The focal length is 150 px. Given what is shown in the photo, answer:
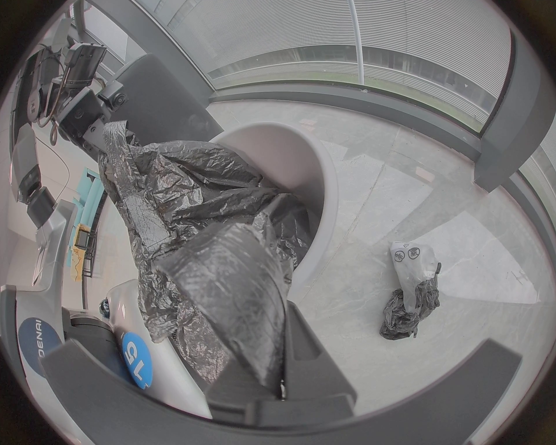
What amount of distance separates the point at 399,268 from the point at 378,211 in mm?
138

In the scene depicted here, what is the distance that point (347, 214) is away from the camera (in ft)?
1.10

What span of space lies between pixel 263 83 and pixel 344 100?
45.7 cm

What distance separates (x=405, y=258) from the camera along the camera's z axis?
8.82 inches

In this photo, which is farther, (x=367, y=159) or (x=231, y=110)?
(x=231, y=110)

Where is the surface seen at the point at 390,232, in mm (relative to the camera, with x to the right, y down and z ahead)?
(251, 23, 288)

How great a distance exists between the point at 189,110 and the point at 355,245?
53.9 cm

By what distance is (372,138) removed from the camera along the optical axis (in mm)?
363

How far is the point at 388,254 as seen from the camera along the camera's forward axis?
0.912 ft

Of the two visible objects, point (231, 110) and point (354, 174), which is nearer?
point (354, 174)

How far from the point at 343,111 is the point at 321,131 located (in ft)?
0.43

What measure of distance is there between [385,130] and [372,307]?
483 millimetres

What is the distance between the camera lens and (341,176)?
1.204 ft

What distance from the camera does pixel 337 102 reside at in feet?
1.38

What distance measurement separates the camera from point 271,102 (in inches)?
22.98

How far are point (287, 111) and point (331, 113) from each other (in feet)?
0.59

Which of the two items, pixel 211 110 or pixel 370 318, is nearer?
pixel 370 318

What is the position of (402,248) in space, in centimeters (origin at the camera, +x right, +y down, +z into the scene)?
(24.3, 5.0, 24.2)

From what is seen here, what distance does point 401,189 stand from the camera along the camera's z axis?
0.30 metres

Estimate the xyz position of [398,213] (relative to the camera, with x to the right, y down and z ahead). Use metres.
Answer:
(0.277, -0.021, 0.291)

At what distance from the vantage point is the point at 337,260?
317 mm

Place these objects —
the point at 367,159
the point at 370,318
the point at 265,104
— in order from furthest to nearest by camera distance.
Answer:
the point at 265,104 → the point at 367,159 → the point at 370,318

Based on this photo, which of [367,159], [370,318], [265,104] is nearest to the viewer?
[370,318]
